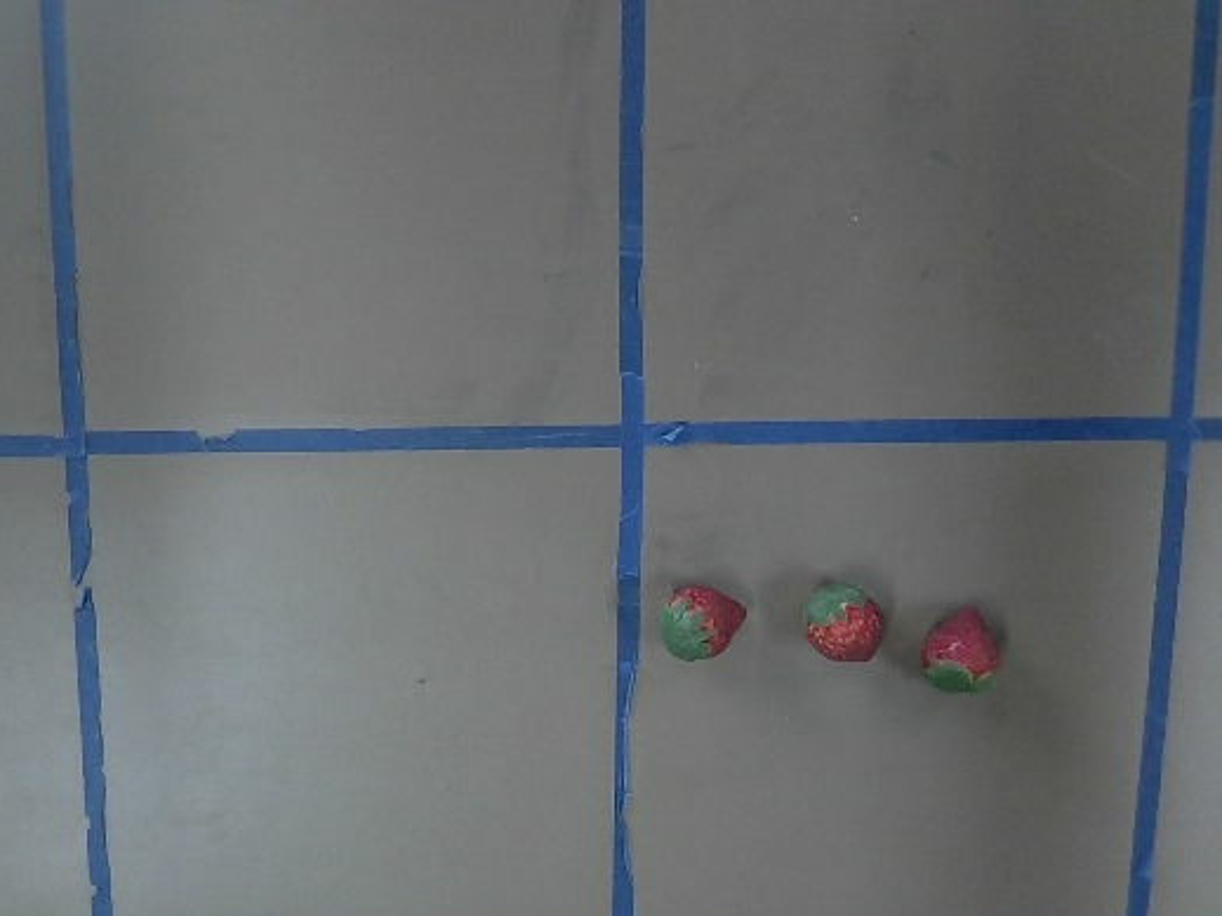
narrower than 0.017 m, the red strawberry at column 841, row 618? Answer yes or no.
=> No
